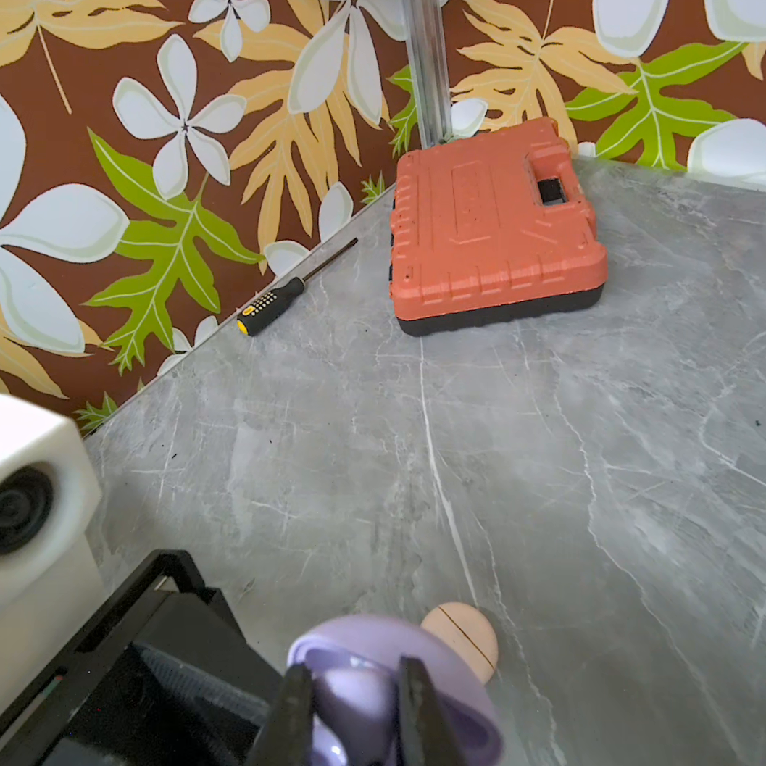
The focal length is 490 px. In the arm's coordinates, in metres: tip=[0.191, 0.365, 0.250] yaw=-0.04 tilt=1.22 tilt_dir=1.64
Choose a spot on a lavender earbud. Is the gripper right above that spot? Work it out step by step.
Lavender earbud: at (348, 702)
Going straight down, the gripper lands at: (356, 700)
Gap right in the image ≈ -0.001 m
Gap up in the image ≈ -0.001 m
Image right, in the arm's axes = (cos(yaw), sin(yaw)) = (cos(-0.04), sin(-0.04)) = (0.999, -0.040)
Image up, in the arm's axes = (-sin(yaw), cos(yaw)) = (0.040, 0.999)
Move = gap right * image right + gap up * image up = -0.001 * (0.999, -0.040) + (-0.001) * (0.040, 0.999) = (-0.001, -0.001) m
New position = tip + move = (0.191, 0.365) + (-0.001, -0.001) = (0.190, 0.364) m
Distance to move = sqrt((-0.001)^2 + (-0.001)^2) = 0.001 m
Lined up (within 0.02 m)? 0.001 < 0.02, so yes
